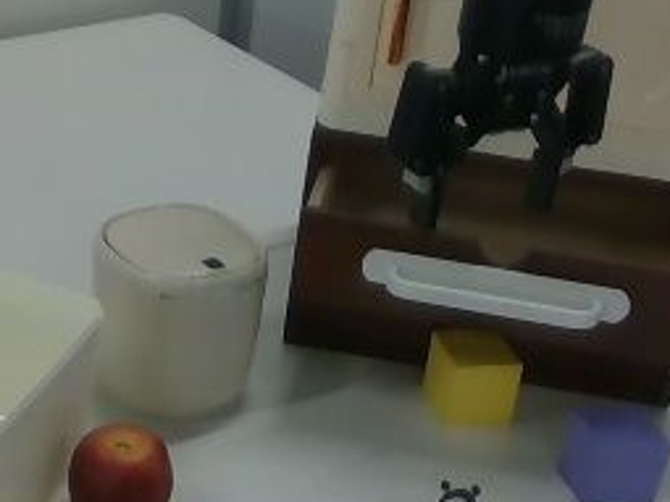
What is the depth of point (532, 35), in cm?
91.8
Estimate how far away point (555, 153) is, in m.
1.014
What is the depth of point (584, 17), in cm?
92.9
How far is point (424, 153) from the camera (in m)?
0.955
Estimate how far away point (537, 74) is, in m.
0.966
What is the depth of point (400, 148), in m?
0.963
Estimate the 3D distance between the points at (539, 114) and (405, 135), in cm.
8.6
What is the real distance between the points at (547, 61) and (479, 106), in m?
0.049
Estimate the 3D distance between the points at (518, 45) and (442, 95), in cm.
5.1
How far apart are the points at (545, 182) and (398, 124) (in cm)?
12.5
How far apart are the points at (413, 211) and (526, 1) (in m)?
0.146
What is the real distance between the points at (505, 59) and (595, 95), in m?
0.096
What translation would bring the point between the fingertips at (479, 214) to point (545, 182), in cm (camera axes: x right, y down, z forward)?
4.3, -2.1, 0.5
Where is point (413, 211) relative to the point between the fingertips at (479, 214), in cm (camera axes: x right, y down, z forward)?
-4.6, 0.2, -3.3
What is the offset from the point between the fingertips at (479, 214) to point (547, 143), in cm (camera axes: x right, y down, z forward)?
4.3, -4.5, -0.2
